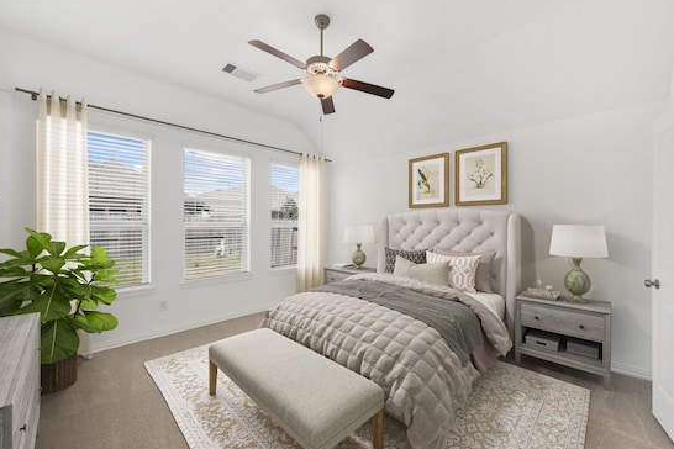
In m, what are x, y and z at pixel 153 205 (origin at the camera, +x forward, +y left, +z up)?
(3.52, 2.09, 0.23)

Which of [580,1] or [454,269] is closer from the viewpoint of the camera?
[580,1]

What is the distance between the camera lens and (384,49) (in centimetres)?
269

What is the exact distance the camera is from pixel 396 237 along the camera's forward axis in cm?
404

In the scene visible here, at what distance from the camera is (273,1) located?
218 centimetres

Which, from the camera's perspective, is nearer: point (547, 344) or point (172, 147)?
point (547, 344)

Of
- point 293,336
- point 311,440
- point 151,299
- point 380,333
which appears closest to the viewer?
point 311,440

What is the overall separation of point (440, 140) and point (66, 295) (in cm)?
391

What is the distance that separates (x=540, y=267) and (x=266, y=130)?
12.6 ft

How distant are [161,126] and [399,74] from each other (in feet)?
9.02

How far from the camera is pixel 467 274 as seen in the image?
9.69 feet

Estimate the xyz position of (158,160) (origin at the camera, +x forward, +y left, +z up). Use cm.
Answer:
(353, 205, 74)

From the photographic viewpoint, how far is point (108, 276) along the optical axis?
2568 mm

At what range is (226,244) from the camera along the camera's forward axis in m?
4.19

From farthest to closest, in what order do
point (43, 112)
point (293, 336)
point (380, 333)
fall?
1. point (43, 112)
2. point (293, 336)
3. point (380, 333)

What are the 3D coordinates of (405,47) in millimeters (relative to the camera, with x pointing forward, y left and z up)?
(2644, -621, 1594)

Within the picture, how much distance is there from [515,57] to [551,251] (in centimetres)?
171

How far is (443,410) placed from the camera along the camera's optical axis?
1.65 metres

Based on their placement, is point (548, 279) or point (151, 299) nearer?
point (548, 279)

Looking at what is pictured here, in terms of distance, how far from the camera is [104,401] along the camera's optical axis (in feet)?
7.52

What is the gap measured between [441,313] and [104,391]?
265 centimetres

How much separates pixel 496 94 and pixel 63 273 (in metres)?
4.06

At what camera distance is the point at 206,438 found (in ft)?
6.20
